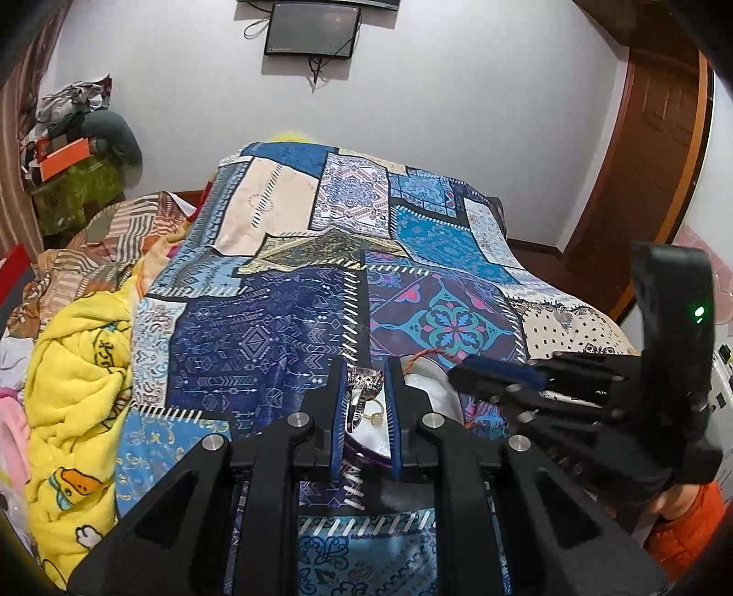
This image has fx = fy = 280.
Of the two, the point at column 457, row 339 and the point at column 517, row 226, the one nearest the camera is the point at column 457, row 339.
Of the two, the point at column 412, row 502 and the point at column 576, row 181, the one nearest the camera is the point at column 412, row 502.
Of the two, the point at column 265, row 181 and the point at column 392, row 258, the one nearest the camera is the point at column 392, row 258.
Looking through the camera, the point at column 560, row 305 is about 0.382m away.
